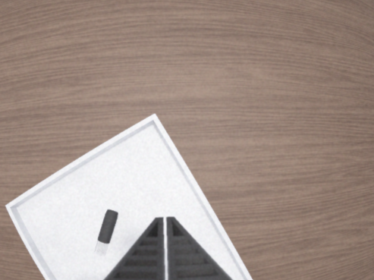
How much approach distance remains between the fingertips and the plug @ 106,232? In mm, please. roughly 97mm
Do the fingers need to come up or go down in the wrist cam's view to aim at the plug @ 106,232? down
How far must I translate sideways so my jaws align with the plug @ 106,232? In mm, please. left: 57mm
